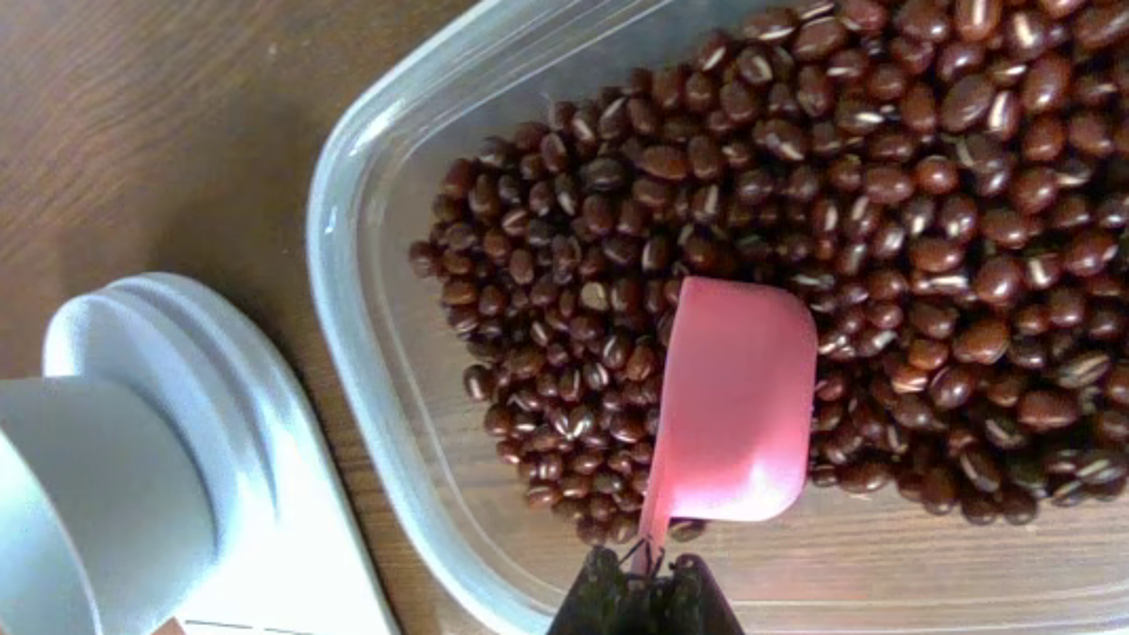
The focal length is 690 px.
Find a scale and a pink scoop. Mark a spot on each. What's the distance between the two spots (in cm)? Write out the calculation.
Scale: at (288, 619), depth ~ 29.1 cm
Pink scoop: at (733, 439), depth ~ 10.6 cm
Offset across the image ~ 20.0 cm
Depth offset = 29.1 - 10.6 = 18.5 cm
Total distance = sqrt(offset across the image**2 + depth offset**2) = sqrt(20.0**2 + 18.5**2) = 27.2 cm
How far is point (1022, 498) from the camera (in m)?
0.113
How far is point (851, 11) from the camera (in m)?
0.106
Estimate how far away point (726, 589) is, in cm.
20.6
